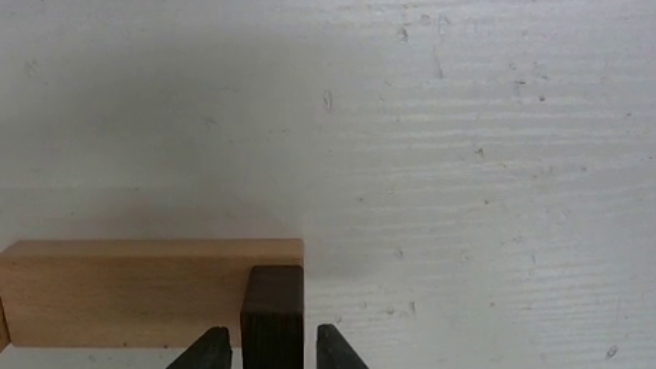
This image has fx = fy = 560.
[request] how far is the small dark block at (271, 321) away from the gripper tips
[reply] 1.6 centimeters
